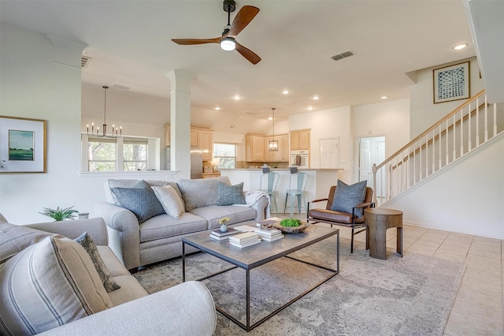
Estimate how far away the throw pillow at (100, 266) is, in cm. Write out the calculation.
Edges: (81, 234), (115, 290)
Actual size: about 34.1 cm
Apparent size = sqrt((115 - 81)^2 + (290 - 234)^2) = 66 px
Focal length: about 250 px
Distance from the camera = focal length * actual size / apparent size = 250 * 34.1 / 66 = 129.2 cm
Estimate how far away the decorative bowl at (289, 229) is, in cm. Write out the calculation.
Edges: (274, 226), (308, 226)
Actual size: about 32.9 cm
Apparent size = 308 - 274 = 34 px
Distance from the camera = focal length * actual size / apparent size = 250 * 32.9 / 34 = 241.9 cm
